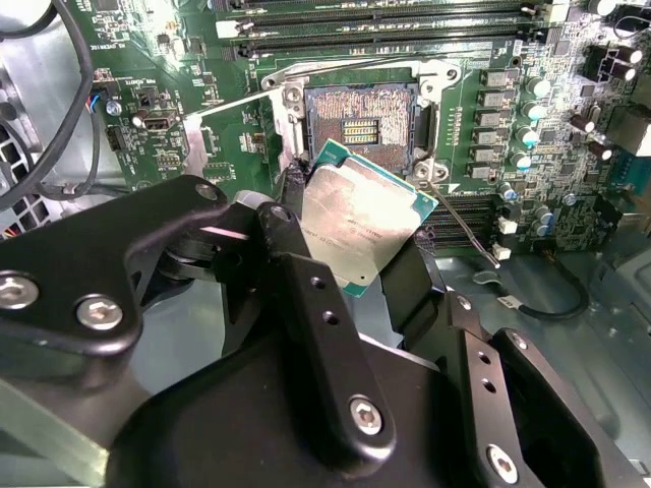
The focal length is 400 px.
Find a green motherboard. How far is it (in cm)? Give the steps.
Location: (484, 101)
Edge pixels: (107, 126), (608, 126)
Apparent span = 608 - 107 = 501 px
Actual span ≈ 27.8 cm
Distance = focal length · actual span / apparent span = 400 · 27.8 / 501 = 22.2 cm
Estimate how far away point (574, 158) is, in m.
0.232
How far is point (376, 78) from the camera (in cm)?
20.6
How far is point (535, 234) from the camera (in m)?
0.262
